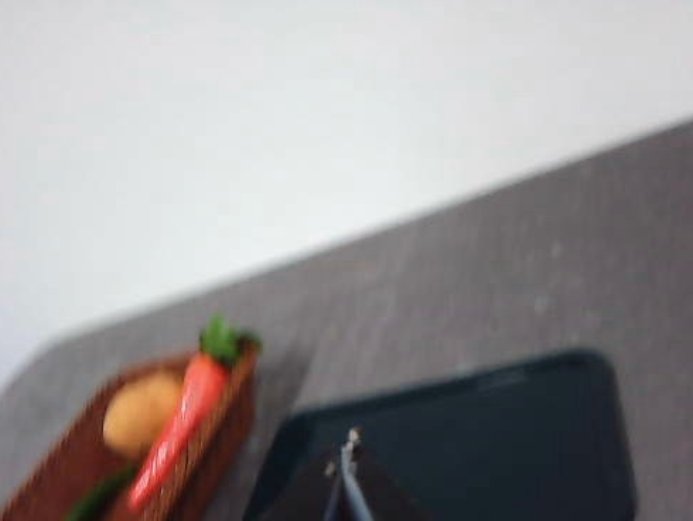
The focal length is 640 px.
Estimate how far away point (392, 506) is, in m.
0.100
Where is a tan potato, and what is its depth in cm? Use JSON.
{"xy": [143, 404], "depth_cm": 56.0}
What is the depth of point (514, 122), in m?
0.694
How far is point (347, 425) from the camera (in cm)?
51.4
